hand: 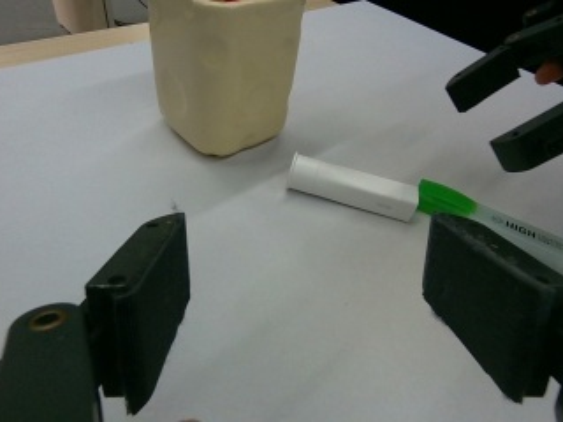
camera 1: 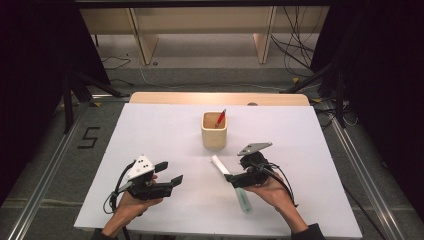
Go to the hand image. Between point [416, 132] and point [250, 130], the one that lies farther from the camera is point [416, 132].
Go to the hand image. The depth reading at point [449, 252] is 9 centimetres.
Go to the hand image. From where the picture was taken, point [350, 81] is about 41 centimetres away.
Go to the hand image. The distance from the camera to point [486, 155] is 34 centimetres.
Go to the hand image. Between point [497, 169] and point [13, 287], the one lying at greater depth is point [497, 169].
